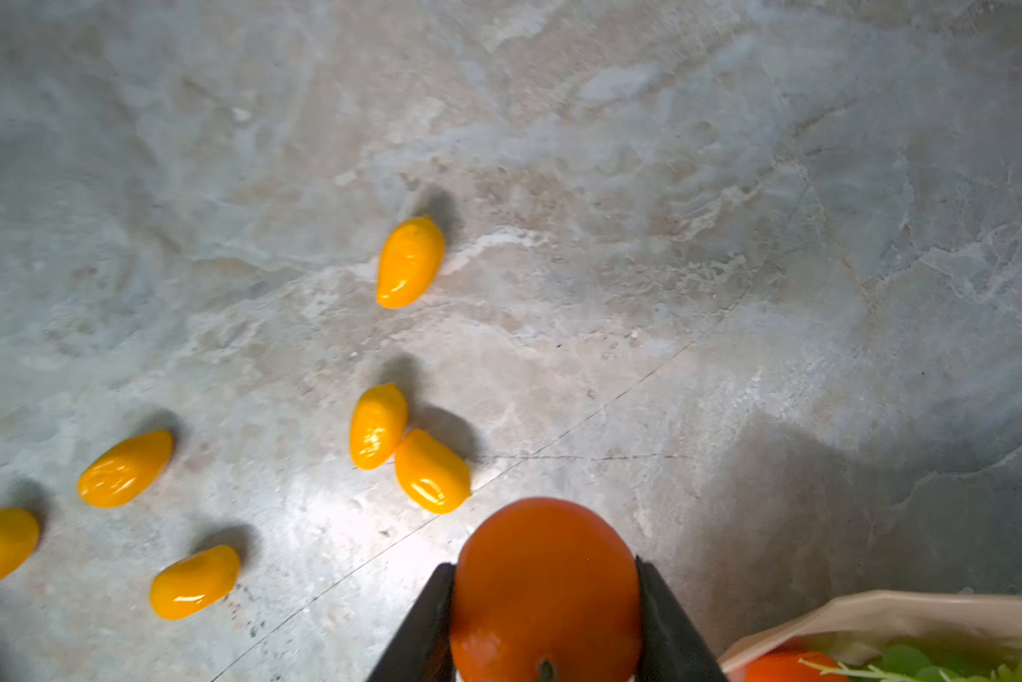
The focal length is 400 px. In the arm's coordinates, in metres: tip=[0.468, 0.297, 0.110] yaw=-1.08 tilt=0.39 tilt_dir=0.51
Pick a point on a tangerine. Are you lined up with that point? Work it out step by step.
Tangerine: at (545, 591)
Going straight down, the gripper lands at: (539, 585)
Error right in the picture: about 0.002 m
Error up in the picture: about 0.010 m
Picture right, in the arm's axes = (cos(yaw), sin(yaw)) = (cos(-1.08), sin(-1.08)) = (0.471, -0.882)
Picture up, in the arm's axes = (-sin(yaw), cos(yaw)) = (0.882, 0.471)
Move = error right * picture right + error up * picture up = 0.002 * (0.471, -0.882) + 0.010 * (0.882, 0.471) = (0.010, 0.003) m
Target = tip + move = (0.468, 0.297) + (0.010, 0.003) = (0.478, 0.300) m
Length of the move = sqrt(0.010^2 + 0.003^2) = 0.010 m
Lined up (within 0.02 m)? 0.010 < 0.02, so yes
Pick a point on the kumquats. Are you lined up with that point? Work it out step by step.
Kumquats: at (409, 262)
Going straight down, the gripper lands at: (539, 585)
Error right in the picture: about -0.054 m
Error up in the picture: about 0.081 m
Picture right, in the arm's axes = (cos(yaw), sin(yaw)) = (cos(-1.08), sin(-1.08)) = (0.471, -0.882)
Picture up, in the arm's axes = (-sin(yaw), cos(yaw)) = (0.882, 0.471)
Move = error right * picture right + error up * picture up = -0.054 * (0.471, -0.882) + 0.081 * (0.882, 0.471) = (0.046, 0.086) m
Target = tip + move = (0.468, 0.297) + (0.046, 0.086) = (0.514, 0.383) m
Length of the move = sqrt(0.046^2 + 0.086^2) = 0.098 m
Lined up (within 0.02 m)? 0.098 >= 0.02, so no
